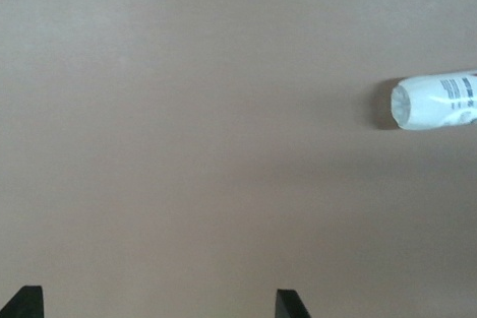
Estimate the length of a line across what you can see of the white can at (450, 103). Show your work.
True span ≈ 7.2 cm
Edge pixels: (447, 73), (453, 125)
Span in the image = √((453 − 447)² + (125 − 73)²) = 52 px
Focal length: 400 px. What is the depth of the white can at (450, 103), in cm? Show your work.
Depth = focal length × true span / span in the image = 400 × 7.2 / 52 = 55.4 cm
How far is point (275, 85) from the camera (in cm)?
58.8
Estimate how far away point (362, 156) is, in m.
0.612
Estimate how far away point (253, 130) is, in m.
0.607
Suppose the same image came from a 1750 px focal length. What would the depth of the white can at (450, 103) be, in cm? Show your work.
Depth = focal length × true span / span in the image = 1750 × 7.2 / 52 = 242.3 cm
